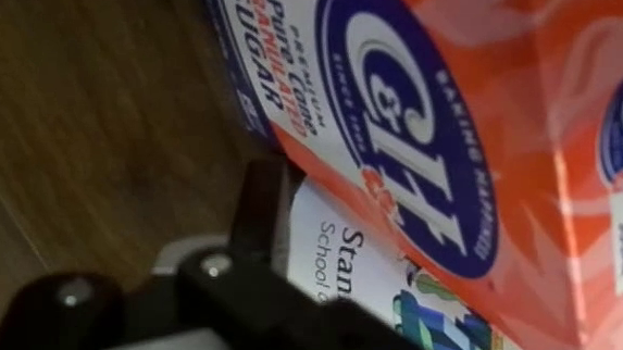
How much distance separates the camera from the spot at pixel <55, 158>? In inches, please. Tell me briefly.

Looking through the camera, the spot at pixel <55, 158> is about 9.3 in away.

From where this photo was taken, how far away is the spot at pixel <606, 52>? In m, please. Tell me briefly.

The spot at pixel <606, 52> sits 0.127 m from the camera.

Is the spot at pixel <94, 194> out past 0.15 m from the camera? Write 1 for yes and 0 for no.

1

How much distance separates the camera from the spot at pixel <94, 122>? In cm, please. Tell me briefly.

Along the camera's viewing axis, the spot at pixel <94, 122> is 24.4 cm out.

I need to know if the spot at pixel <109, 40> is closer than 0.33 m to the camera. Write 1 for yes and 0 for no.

1

